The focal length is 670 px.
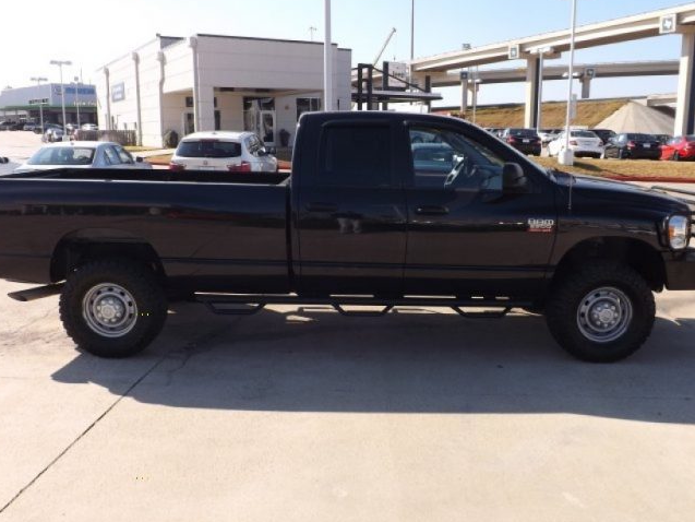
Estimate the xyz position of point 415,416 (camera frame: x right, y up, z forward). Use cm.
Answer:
(47, -108, 464)

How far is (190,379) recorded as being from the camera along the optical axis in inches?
209

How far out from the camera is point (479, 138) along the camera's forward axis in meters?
5.56

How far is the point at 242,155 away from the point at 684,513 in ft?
40.1

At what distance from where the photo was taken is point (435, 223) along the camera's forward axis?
5413mm

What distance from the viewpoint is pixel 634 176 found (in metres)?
26.1

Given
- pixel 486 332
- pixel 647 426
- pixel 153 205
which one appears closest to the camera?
pixel 647 426

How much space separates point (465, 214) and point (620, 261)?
156 centimetres

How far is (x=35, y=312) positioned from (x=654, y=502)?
245 inches

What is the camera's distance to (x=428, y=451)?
13.5ft

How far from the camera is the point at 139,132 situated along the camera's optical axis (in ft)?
155

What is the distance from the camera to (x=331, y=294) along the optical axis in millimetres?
5749

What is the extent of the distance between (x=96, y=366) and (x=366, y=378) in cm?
226

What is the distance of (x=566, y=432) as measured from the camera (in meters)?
4.38

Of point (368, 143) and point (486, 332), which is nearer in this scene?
point (368, 143)

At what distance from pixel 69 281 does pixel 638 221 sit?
475cm

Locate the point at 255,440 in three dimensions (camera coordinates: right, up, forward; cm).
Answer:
(-58, -114, 426)

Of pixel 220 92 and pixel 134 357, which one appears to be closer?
pixel 134 357

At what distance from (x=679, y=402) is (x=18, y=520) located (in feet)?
14.4

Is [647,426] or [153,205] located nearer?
[647,426]

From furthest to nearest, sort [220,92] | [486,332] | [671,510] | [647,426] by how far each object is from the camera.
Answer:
1. [220,92]
2. [486,332]
3. [647,426]
4. [671,510]

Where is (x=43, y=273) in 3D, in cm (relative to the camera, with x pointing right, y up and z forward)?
(-257, -11, 564)

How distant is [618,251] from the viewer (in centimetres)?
589
